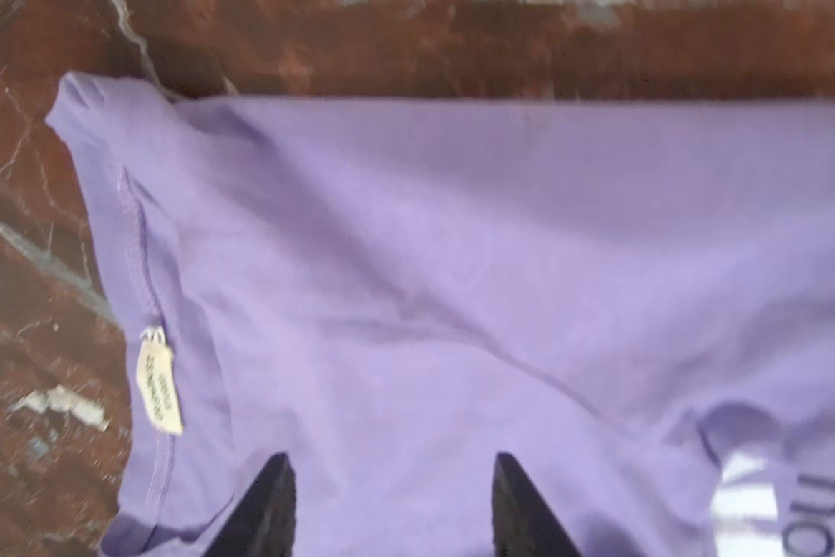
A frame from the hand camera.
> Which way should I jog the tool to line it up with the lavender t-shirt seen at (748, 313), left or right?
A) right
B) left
A) right
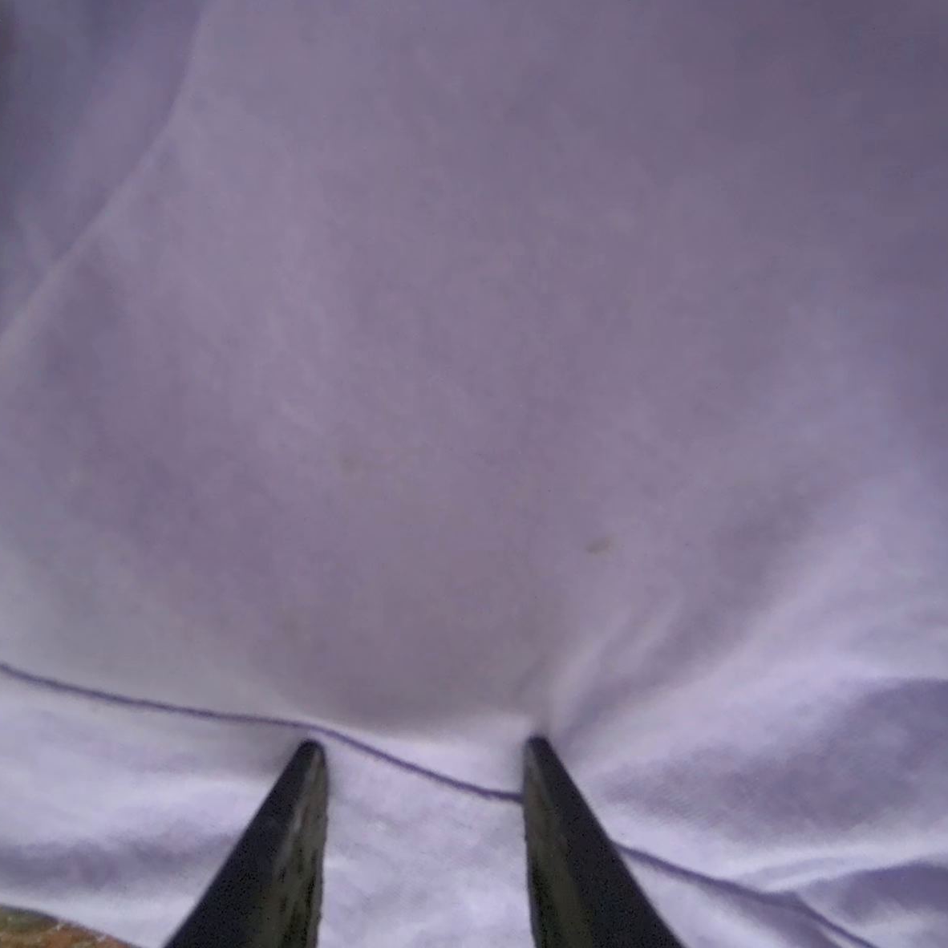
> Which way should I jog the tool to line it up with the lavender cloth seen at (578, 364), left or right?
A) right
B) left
A) right
